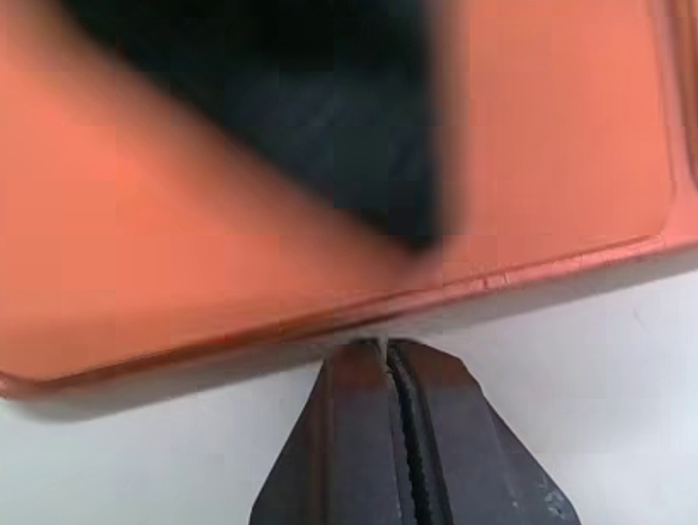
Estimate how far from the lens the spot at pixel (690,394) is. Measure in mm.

108 mm

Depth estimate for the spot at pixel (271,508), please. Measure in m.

0.064 m

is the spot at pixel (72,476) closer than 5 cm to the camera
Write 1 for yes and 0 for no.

0

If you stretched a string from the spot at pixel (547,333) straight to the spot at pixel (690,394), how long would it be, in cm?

2.6 cm

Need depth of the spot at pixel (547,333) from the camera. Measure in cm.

10.7 cm

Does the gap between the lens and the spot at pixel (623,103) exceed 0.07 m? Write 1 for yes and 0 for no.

1

